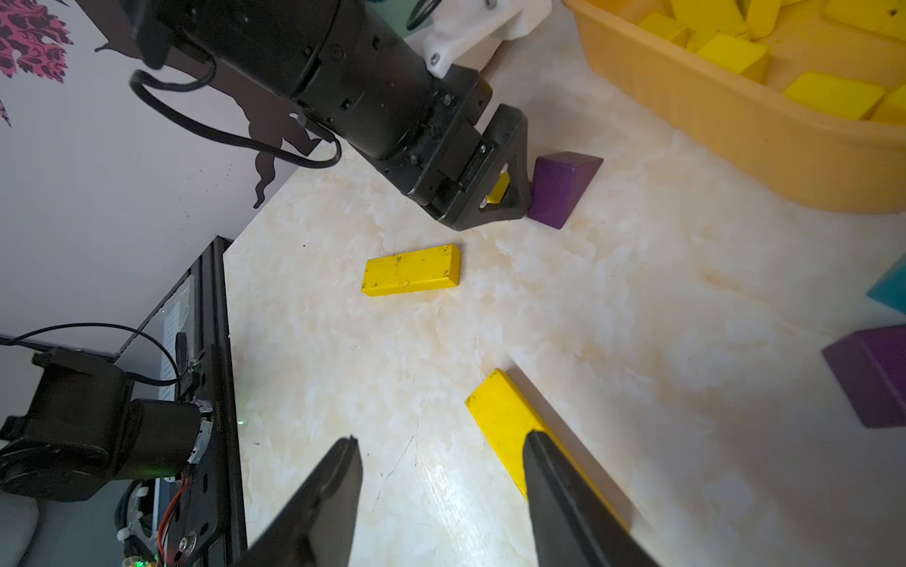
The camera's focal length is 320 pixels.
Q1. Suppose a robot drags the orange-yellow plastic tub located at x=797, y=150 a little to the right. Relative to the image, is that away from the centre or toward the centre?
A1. away from the centre

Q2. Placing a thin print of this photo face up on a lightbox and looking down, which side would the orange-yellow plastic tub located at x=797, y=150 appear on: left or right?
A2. right

